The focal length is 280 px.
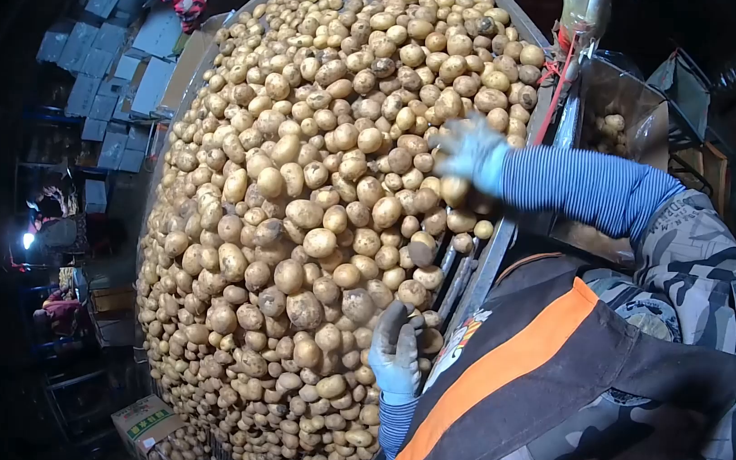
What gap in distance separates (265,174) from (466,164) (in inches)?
11.58

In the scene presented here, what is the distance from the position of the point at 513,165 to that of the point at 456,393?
0.938 ft

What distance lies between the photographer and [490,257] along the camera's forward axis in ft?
1.32

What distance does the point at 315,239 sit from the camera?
0.39 m

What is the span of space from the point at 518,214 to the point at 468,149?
0.14m

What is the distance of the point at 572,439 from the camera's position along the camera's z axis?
3.14 inches

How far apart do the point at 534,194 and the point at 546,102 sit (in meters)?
0.20

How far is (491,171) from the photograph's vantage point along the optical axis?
32.9 cm

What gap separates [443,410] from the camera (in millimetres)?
177

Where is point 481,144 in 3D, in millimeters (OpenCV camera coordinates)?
(149, -113, 332)

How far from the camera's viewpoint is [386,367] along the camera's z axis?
1.027ft

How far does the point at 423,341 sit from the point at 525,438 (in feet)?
1.14

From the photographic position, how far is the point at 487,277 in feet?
1.32

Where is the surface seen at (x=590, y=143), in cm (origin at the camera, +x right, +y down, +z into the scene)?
(53.3, -21.6, 48.6)

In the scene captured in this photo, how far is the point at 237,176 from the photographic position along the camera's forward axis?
1.429 ft

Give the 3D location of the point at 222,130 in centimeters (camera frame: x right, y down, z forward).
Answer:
(-27.9, -19.0, 45.3)

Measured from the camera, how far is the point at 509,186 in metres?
0.33

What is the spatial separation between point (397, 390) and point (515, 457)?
21.9 cm
